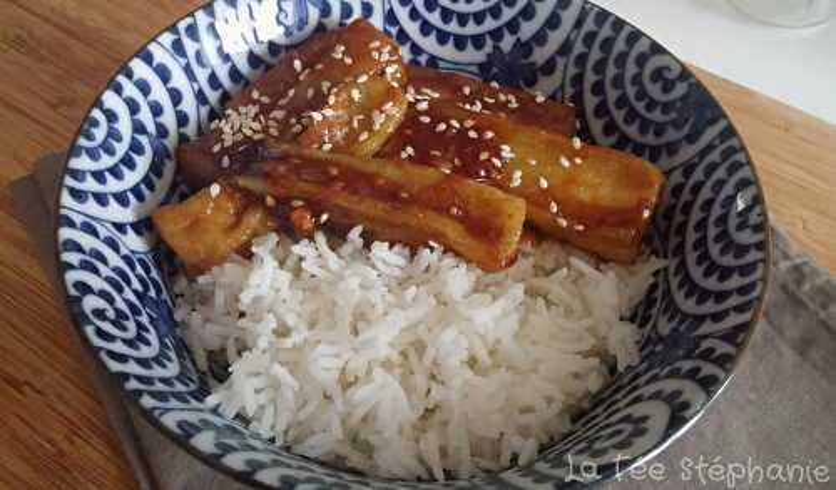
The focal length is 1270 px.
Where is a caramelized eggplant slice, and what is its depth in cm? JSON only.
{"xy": [397, 203], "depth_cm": 29.7}
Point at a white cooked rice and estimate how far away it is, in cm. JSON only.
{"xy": [410, 348], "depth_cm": 28.8}
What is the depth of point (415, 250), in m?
0.30
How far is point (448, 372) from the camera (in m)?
0.28
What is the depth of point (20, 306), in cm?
31.7
